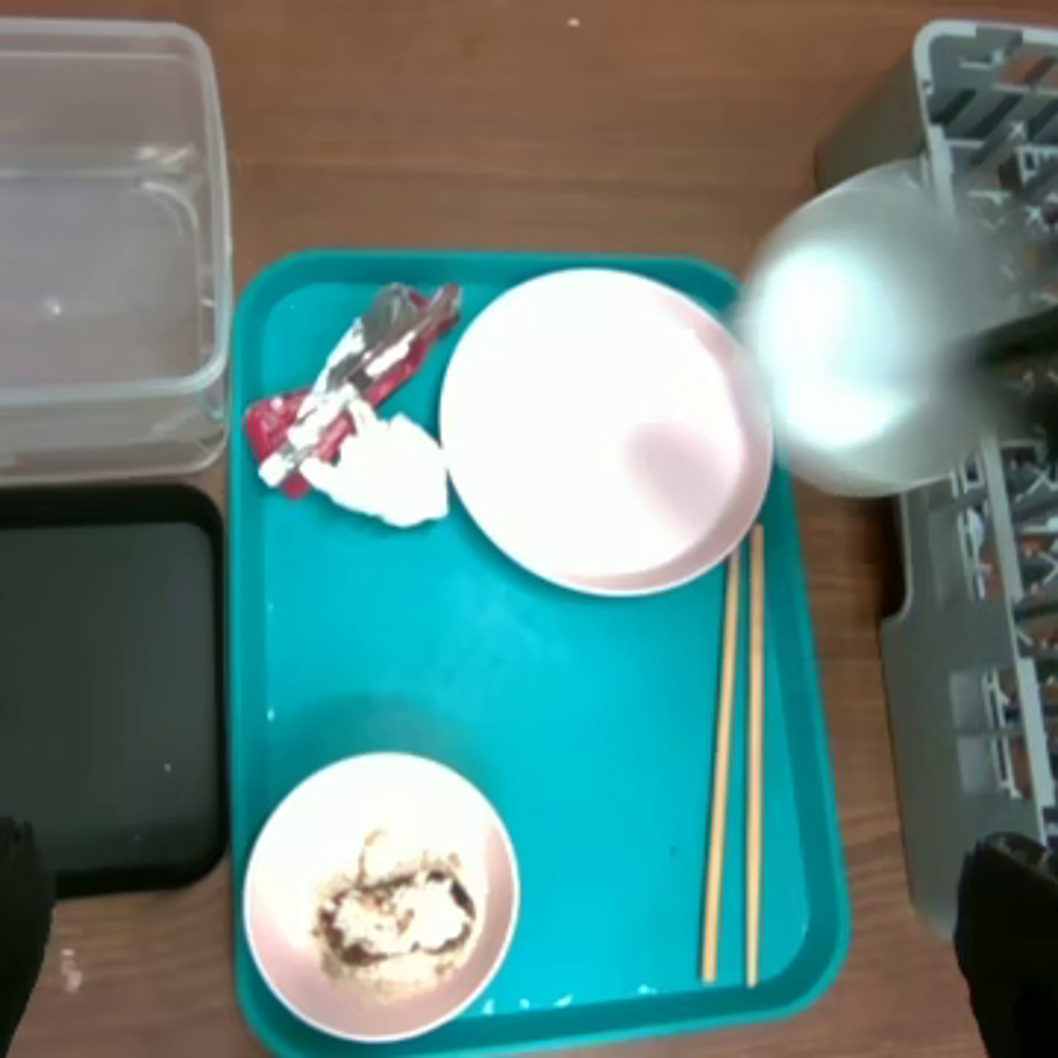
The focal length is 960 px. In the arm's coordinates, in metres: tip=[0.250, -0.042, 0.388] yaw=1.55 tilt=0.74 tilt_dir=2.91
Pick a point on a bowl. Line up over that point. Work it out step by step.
Bowl: at (398, 794)
Spot straight below the gripper: (358, 803)
Error right in the picture ~ 0.019 m
Error up in the picture ~ 0.004 m
Picture right, in the arm's axes = (cos(yaw), sin(yaw)) = (cos(1.55), sin(1.55)) = (0.021, 1.000)
Picture up, in the arm's axes = (-sin(yaw), cos(yaw)) = (-1.000, 0.021)
Move = error right * picture right + error up * picture up = 0.019 * (0.021, 1.000) + 0.004 * (-1.000, 0.021) = (-0.004, 0.019) m
Target = tip + move = (0.250, -0.042) + (-0.004, 0.019) = (0.246, -0.023) m
Length of the move = sqrt((-0.004)**2 + 0.019**2) = 0.019 m
Lined up before the move (within 0.02 m)? 0.019 < 0.02, so yes
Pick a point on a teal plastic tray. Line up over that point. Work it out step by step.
Teal plastic tray: at (409, 648)
Spot straight below the gripper: (358, 803)
Error right in the picture ~ 0.024 m
Error up in the picture ~ 0.078 m
Picture right, in the arm's axes = (cos(yaw), sin(yaw)) = (cos(1.55), sin(1.55)) = (0.021, 1.000)
Picture up, in the arm's axes = (-sin(yaw), cos(yaw)) = (-1.000, 0.021)
Move = error right * picture right + error up * picture up = 0.024 * (0.021, 1.000) + 0.078 * (-1.000, 0.021) = (-0.077, 0.026) m
Target = tip + move = (0.250, -0.042) + (-0.077, 0.026) = (0.173, -0.016) m
Length of the move = sqrt((-0.077)**2 + 0.026**2) = 0.081 m
Lined up before the move (within 0.02 m)? 0.081 >= 0.02, so no
